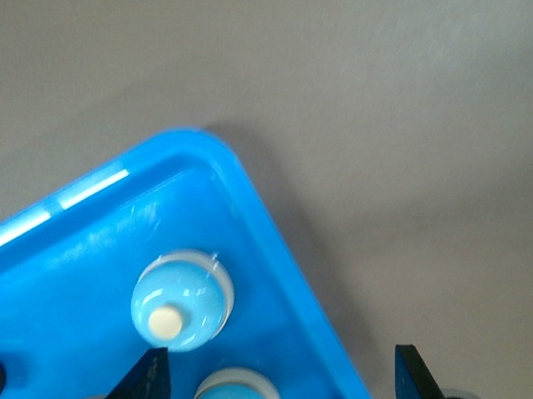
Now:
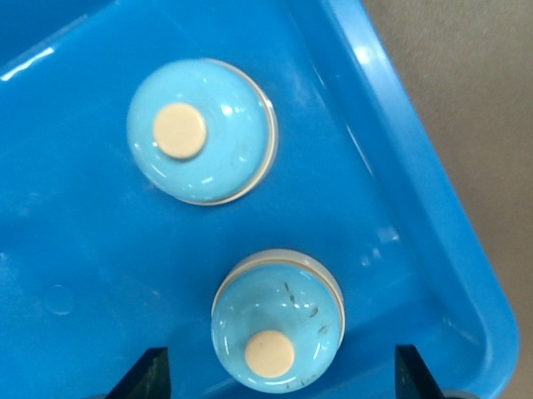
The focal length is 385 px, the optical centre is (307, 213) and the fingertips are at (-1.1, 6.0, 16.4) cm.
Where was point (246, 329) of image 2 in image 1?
out of view
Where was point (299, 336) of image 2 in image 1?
out of view
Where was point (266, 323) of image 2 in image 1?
out of view
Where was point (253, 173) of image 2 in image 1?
[216, 329]
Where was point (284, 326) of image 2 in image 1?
out of view
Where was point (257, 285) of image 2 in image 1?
out of view
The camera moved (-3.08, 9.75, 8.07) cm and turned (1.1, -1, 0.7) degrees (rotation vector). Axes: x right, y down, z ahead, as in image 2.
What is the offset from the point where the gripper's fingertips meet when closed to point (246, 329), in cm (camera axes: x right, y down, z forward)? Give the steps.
In image 1: out of view, so can't triangulate
Depth by eye: about 15.8 cm
Right of the camera = (x - centre x) * depth / focal length = (246 - 307) * 15.8 / 385 = -2.5 cm
Down from the camera = (y - centre y) * depth / focal length = (329 - 213) * 15.8 / 385 = 4.8 cm
Offset = (right, down, depth) - fingertips = (-2.5, 4.8, 15.8) - (-1.1, 6.0, 16.4) = (-1.4, -1.2, -0.6) cm
Between the fingers? maybe
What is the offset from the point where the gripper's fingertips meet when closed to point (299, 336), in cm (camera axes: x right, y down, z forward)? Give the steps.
In image 1: out of view, so can't triangulate
Depth by eye: about 15.8 cm
Right of the camera = (x - centre x) * depth / focal length = (299 - 307) * 15.8 / 385 = -0.3 cm
Down from the camera = (y - centre y) * depth / focal length = (336 - 213) * 15.8 / 385 = 5.0 cm
Offset = (right, down, depth) - fingertips = (-0.3, 5.0, 15.8) - (-1.1, 6.0, 16.4) = (0.8, -1.0, -0.6) cm
Between the fingers? yes
